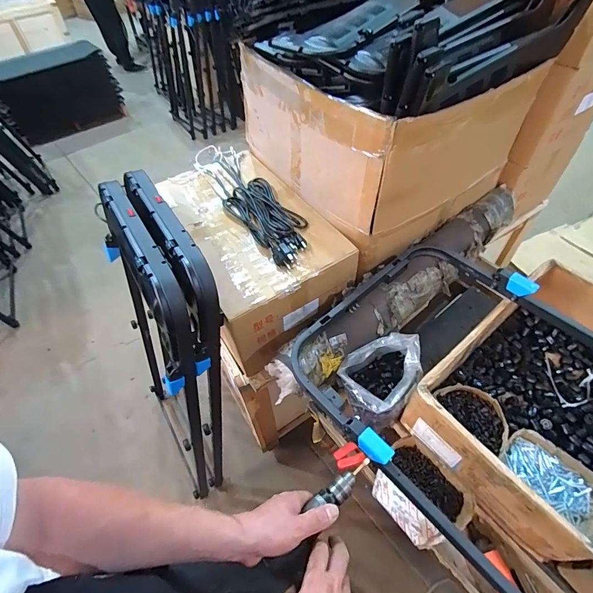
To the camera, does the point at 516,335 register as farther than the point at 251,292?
Yes

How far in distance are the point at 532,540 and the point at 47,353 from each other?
1.99 m

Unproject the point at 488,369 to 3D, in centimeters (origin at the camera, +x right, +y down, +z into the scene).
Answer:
(46.7, 17.8, 88.6)

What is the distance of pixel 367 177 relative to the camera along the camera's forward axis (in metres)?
0.74

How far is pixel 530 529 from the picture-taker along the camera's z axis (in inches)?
24.96

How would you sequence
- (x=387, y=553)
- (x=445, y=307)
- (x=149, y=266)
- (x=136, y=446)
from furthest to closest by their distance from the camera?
(x=136, y=446)
(x=387, y=553)
(x=445, y=307)
(x=149, y=266)

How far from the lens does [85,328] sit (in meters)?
1.83

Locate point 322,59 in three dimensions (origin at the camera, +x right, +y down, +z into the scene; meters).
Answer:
(0.050, -0.470, 0.690)

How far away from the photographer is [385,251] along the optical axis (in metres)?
0.88

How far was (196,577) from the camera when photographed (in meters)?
0.54

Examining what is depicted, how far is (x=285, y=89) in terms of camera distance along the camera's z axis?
2.592 ft

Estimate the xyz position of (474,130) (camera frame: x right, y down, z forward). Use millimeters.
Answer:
(373, -351, 741)

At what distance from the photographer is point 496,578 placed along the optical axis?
0.49m

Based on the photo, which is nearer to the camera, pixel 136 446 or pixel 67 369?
pixel 136 446

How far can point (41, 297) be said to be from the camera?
199.4 cm

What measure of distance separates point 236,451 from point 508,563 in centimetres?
102.1

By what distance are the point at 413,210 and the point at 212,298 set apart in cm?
50.0

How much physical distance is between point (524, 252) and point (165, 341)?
6.324 ft

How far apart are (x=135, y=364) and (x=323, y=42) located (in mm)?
1566

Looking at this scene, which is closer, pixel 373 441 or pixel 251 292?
pixel 373 441

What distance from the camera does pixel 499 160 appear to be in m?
0.95

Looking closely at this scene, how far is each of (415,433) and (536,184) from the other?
0.89 meters

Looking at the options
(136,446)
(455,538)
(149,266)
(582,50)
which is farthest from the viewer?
(136,446)
